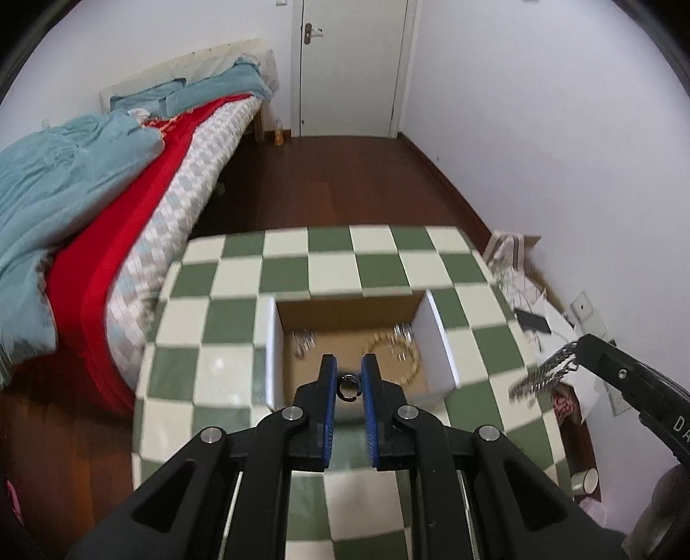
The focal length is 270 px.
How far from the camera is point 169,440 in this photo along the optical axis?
223 millimetres

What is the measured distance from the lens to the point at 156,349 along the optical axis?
0.293 m

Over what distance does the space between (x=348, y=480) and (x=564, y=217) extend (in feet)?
3.342

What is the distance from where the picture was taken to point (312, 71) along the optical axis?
1.519 metres

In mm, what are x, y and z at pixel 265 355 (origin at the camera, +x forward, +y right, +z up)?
(311, -101, -78)

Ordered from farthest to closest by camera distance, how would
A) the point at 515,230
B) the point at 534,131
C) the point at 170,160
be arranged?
the point at 515,230
the point at 534,131
the point at 170,160

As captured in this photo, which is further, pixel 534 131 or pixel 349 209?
pixel 349 209

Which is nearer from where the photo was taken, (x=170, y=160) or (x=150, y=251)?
(x=150, y=251)

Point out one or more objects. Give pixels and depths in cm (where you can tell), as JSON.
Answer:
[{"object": "silver chain", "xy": [544, 374]}, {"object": "checkered worktop", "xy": [241, 276], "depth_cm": 38.7}, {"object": "white box", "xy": [439, 340], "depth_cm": 26.9}, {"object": "small dark ring", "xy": [348, 387]}, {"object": "gold bracelet", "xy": [409, 360]}]

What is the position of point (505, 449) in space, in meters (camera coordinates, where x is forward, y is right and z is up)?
(0.056, 0.046, -0.045)

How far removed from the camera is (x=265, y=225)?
1164 millimetres

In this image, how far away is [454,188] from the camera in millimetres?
1413

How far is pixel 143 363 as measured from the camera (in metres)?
0.277

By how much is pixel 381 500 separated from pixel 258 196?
1.439 metres

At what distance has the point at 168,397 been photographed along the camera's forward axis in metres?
0.256

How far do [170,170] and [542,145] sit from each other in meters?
1.273

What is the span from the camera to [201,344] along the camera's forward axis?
1.015 ft

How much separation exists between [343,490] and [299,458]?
0.219 metres
